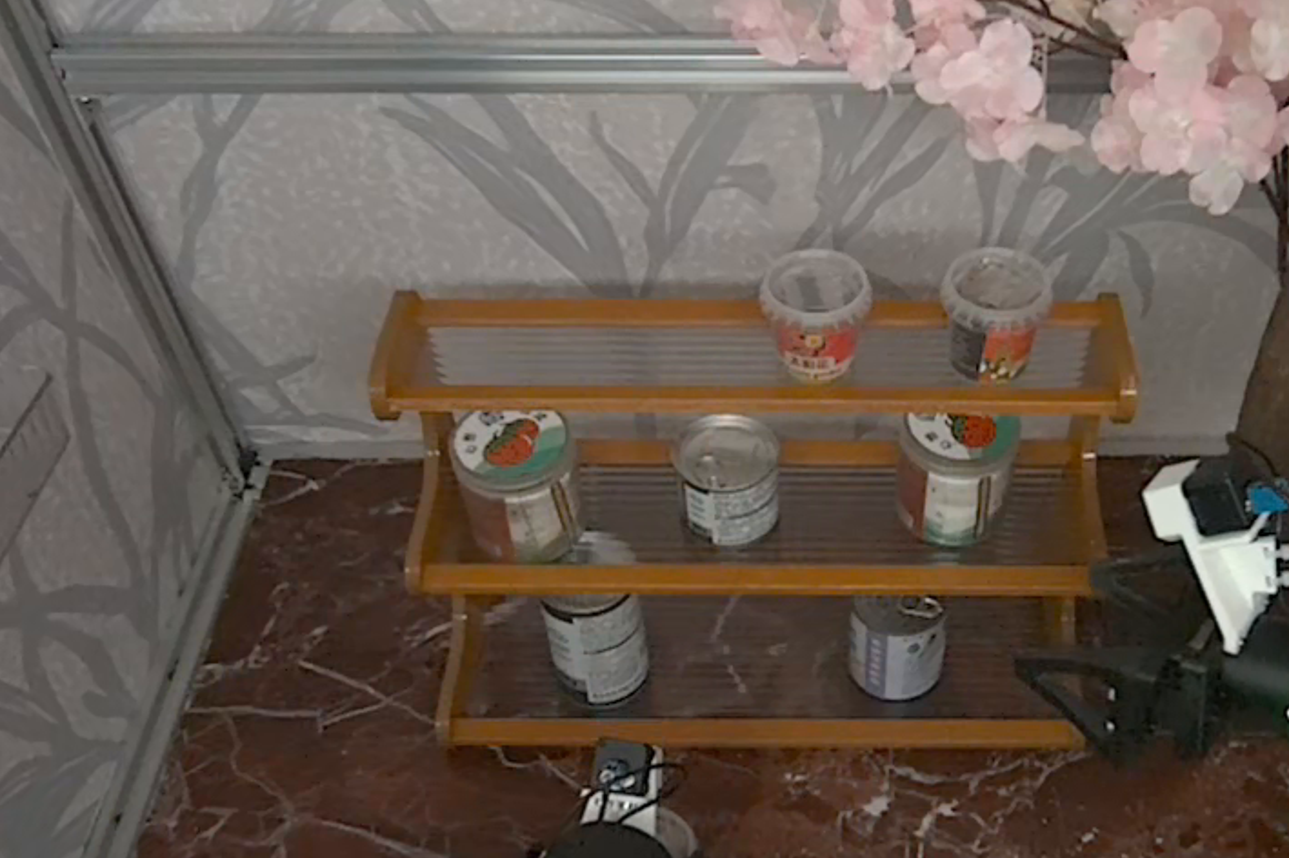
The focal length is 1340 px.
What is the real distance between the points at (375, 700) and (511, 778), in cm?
13.8
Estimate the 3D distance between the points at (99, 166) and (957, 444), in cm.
67.6
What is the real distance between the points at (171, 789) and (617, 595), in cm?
37.9
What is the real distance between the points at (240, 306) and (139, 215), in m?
0.111
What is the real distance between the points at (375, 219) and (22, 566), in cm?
37.3
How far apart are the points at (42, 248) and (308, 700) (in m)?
0.388
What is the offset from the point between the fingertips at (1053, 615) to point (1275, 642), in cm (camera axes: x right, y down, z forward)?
9.5, 1.0, -7.8
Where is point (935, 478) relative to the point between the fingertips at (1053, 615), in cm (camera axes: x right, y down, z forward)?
-4.9, -8.6, 17.6
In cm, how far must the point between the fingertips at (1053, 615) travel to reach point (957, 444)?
20.7
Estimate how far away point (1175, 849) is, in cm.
98.0
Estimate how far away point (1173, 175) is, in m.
0.626
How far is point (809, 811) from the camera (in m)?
0.996
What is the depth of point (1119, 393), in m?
0.849
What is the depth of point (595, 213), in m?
1.083
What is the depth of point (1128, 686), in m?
0.640
